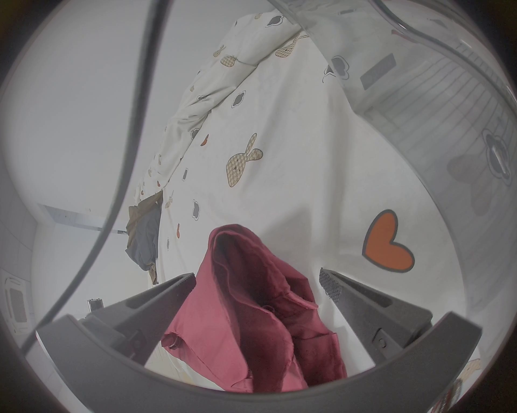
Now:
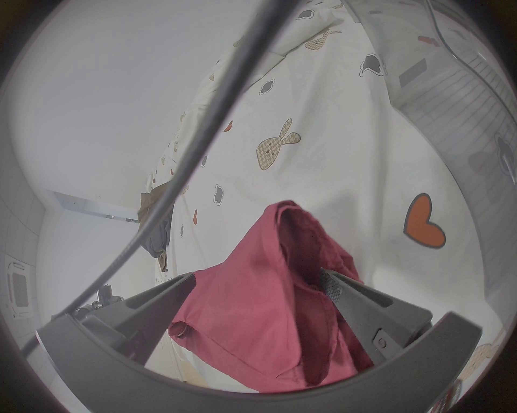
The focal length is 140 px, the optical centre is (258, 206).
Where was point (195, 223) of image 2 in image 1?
[178, 237]
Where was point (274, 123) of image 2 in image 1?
[242, 138]
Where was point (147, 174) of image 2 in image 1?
[135, 186]
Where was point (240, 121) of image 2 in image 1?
[214, 135]
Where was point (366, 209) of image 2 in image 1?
[321, 228]
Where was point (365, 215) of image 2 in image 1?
[320, 235]
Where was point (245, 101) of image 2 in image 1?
[220, 114]
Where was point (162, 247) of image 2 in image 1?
[152, 260]
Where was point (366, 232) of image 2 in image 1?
[321, 253]
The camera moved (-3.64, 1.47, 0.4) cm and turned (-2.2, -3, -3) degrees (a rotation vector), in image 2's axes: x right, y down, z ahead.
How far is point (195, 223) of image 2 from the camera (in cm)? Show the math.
Same point in image 1: (178, 237)
Lens distortion: too large to triangulate
Depth by eye ≈ 37.6 cm
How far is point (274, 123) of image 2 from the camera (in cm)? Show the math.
Same point in image 1: (242, 138)
Lens distortion: too large to triangulate
Depth by eye ≈ 20.9 cm
